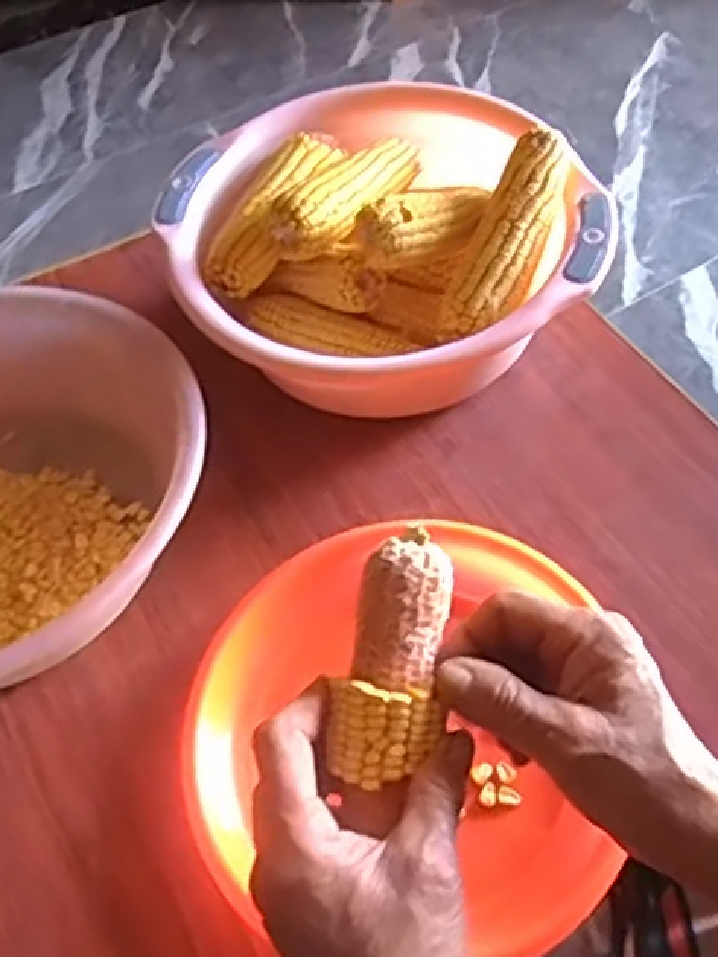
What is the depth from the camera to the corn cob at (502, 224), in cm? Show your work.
Edges: (558, 130), (456, 339)
Physical size across the view ≈ 15.9 cm
Apparent size = √((558 - 456)² + (339 - 130)²) = 233 px
Focal length ≈ 920 px
Distance from the camera = focal length × physical size / apparent size = 920 × 15.9 / 233 = 62.8 cm
